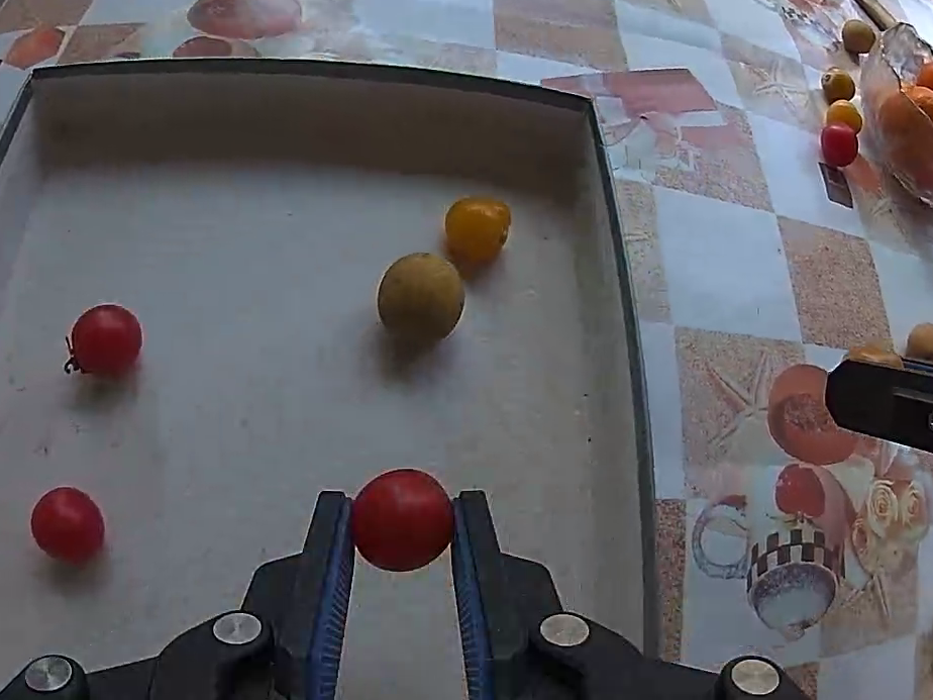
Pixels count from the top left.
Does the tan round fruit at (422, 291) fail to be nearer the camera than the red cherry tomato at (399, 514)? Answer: yes
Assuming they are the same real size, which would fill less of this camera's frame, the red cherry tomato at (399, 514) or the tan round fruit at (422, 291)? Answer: the tan round fruit
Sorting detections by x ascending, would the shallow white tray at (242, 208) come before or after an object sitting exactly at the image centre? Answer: before
